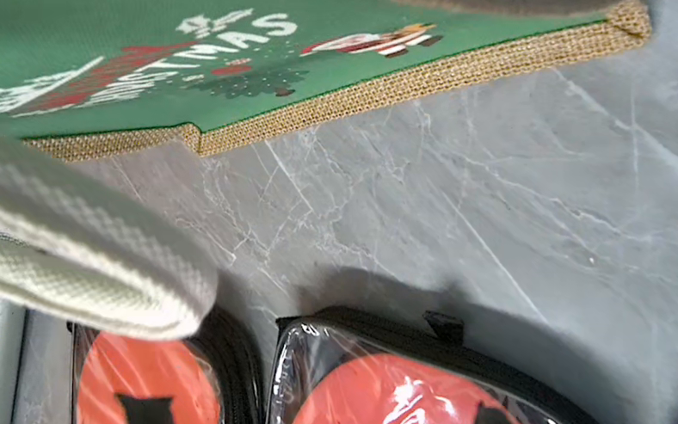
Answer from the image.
**how far away is pixel (407,175) from the camera in this shot
Answer in a sentence.**
It's 27.1cm away.

**Find the depth of pixel (333,242). Tell me briefly.**
30.5cm, roughly.

**Depth check: is pixel (98,347) in front of pixel (502,122) from the camera's point of view? Reply YES or NO.**
NO

**Estimate the camera's range to pixel (551,256). Answer in a sentence.**
It's roughly 23.6cm from the lens.

**Work out how far pixel (298,395) is from the camera's viewpoint. Tell me briefly.**
Approximately 30.2cm.

